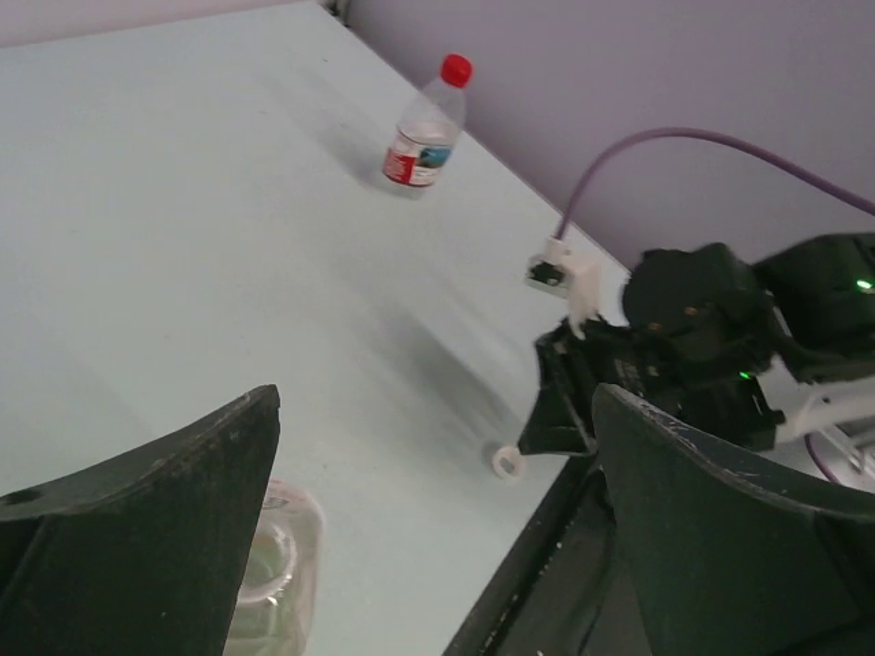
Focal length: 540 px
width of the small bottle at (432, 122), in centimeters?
About 6.7 cm.
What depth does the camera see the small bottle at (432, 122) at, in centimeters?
About 57.8 cm.
